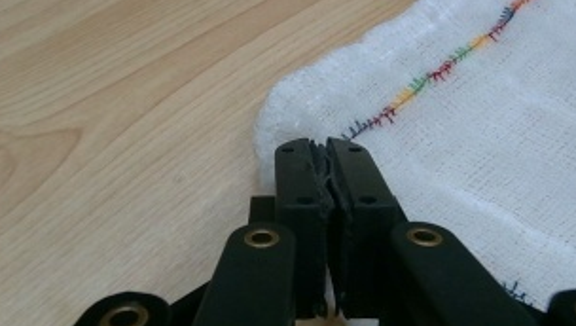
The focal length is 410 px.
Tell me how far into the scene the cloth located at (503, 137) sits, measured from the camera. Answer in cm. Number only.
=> 13.4
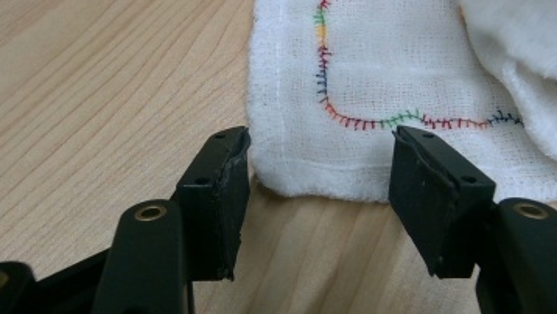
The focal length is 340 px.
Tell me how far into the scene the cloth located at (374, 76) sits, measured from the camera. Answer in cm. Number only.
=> 12.6
